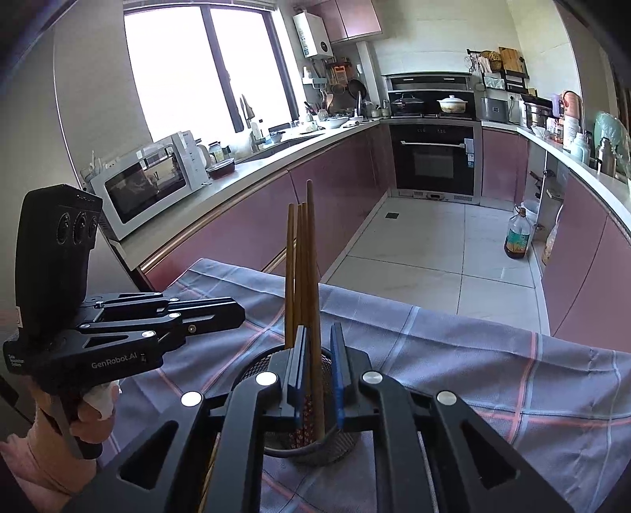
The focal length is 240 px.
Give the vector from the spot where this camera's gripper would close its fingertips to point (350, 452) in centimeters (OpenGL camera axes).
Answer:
(3.0, -13.1, -5.0)

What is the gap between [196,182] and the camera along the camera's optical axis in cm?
78.0

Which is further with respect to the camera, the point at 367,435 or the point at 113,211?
the point at 113,211

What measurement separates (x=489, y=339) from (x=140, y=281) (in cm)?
75.2

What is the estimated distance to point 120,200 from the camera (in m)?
0.581

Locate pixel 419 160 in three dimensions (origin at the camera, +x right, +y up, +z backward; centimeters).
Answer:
(94.5, 103.1, -191.2)

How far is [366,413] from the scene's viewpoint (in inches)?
2.50

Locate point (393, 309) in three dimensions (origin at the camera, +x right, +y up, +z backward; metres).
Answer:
(0.098, -0.046, -0.295)

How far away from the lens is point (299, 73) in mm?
1659

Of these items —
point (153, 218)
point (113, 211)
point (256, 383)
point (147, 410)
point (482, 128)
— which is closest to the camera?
point (256, 383)

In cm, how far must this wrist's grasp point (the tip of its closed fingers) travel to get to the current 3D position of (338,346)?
3.3

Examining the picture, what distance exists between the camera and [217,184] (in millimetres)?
830

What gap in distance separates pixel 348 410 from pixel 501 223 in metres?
2.199

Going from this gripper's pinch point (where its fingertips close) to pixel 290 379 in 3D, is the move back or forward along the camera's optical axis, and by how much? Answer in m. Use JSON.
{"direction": "back", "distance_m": 0.051}

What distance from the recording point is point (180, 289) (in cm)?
44.4

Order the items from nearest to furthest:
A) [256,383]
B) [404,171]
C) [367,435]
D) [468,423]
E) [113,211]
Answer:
[468,423]
[256,383]
[367,435]
[113,211]
[404,171]

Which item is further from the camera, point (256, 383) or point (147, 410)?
point (147, 410)

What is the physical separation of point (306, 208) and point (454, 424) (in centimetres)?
16.0

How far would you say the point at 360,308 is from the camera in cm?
31.0

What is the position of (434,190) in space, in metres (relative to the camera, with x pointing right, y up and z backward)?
(1.129, 0.785, -2.023)

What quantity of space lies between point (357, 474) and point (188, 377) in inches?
9.76

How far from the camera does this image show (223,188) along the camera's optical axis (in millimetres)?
730

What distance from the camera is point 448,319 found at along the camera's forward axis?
255 millimetres

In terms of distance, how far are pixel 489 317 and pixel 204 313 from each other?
4.323 feet

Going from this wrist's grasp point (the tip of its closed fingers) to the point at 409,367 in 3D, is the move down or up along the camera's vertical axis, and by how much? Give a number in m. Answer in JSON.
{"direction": "down", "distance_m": 0.063}

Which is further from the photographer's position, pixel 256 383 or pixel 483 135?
pixel 483 135

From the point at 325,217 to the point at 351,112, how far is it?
147.2cm
